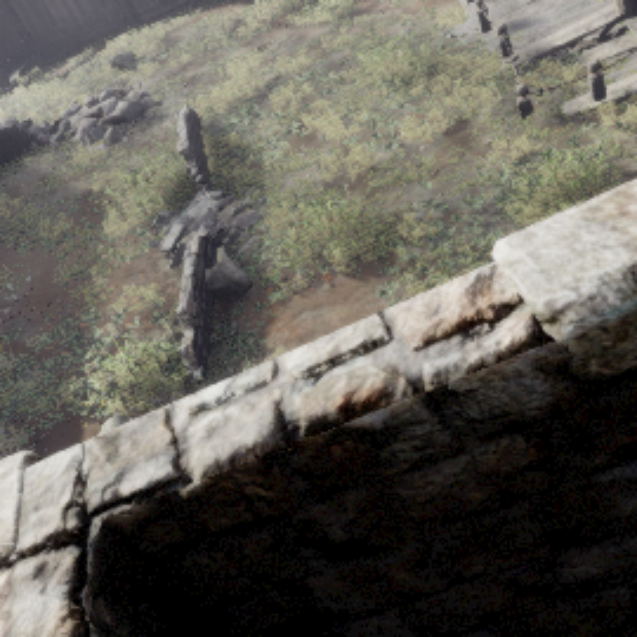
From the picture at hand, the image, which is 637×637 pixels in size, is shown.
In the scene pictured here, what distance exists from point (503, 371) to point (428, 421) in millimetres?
288

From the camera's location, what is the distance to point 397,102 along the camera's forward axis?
15.3 m

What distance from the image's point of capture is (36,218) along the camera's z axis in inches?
592

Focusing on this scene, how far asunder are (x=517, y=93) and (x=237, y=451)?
12.4 m

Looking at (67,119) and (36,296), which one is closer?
(36,296)

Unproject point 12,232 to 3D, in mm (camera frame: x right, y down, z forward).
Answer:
(-6296, -1776, 14608)

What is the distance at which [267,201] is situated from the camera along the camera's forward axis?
1380cm

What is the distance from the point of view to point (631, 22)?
48.3 feet

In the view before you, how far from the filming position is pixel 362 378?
2.56m

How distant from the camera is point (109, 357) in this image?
10.6 m

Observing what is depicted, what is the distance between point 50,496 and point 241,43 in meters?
19.0

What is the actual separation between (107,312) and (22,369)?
5.54 ft

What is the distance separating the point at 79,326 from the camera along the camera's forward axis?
482 inches

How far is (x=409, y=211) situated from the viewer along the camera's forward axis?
12761 millimetres

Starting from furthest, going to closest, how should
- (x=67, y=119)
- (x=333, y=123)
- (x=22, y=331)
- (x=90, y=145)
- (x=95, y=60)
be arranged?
(x=95, y=60), (x=67, y=119), (x=90, y=145), (x=333, y=123), (x=22, y=331)

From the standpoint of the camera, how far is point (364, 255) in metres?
11.8

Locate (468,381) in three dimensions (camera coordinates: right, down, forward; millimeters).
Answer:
(445, 190, 2500)

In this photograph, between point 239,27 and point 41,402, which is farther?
point 239,27

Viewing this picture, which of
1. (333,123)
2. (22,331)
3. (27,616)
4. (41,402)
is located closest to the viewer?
(27,616)

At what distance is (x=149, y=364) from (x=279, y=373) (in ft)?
27.8

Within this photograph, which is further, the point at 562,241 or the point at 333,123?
the point at 333,123

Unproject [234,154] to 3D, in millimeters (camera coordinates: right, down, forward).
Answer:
(-1791, -3395, 15357)

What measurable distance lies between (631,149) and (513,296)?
435 inches
